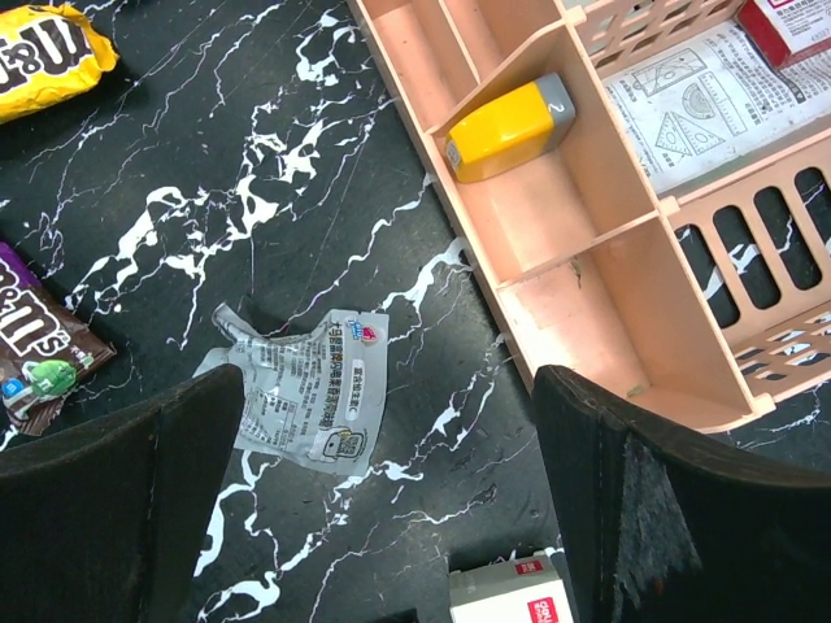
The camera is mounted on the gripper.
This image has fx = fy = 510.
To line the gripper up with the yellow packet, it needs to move 0.180 m left.
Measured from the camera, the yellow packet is 0.266 m away.
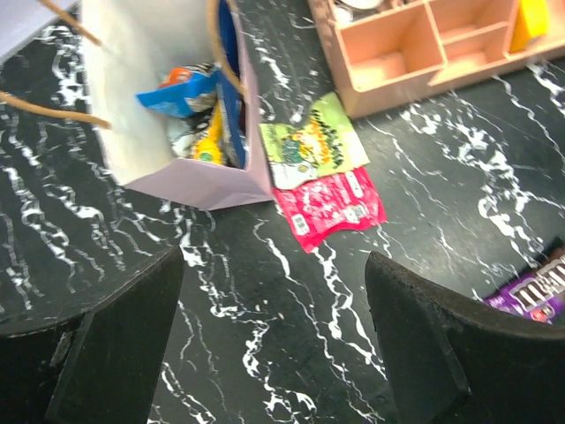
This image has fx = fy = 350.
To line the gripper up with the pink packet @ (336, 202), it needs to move 0.068 m right.
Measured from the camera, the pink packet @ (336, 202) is 0.386 m away.
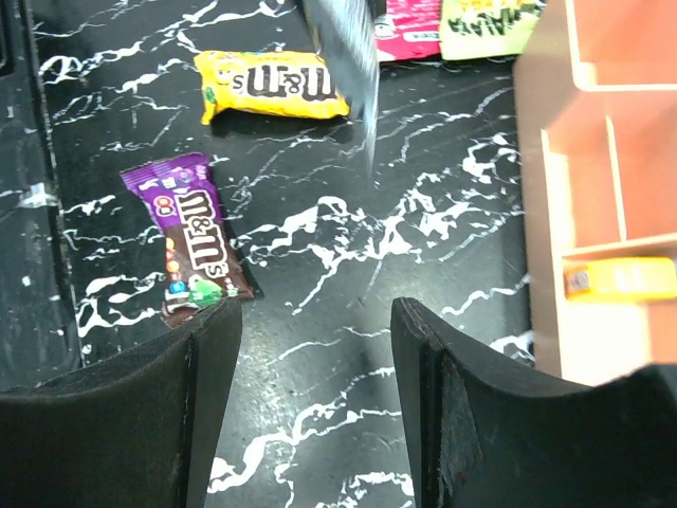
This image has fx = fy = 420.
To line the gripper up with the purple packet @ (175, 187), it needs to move 0.110 m left.
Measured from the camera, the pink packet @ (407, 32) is 0.322 m away.
